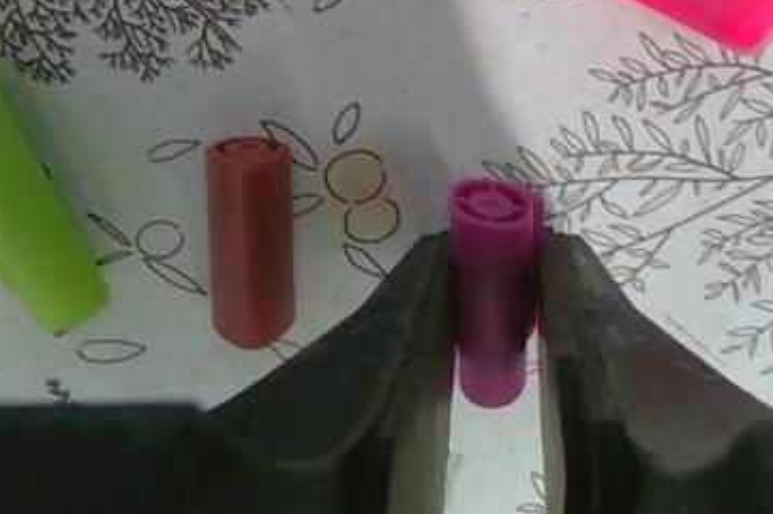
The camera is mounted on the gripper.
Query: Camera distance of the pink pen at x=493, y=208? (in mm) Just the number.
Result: 128
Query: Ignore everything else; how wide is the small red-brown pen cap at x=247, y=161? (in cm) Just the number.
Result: 1.2
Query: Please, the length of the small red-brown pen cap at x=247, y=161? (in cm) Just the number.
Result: 3.3
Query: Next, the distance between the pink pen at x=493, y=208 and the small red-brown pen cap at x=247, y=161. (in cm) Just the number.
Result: 3.7
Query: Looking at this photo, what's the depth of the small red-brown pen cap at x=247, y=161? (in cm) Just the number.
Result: 13.4
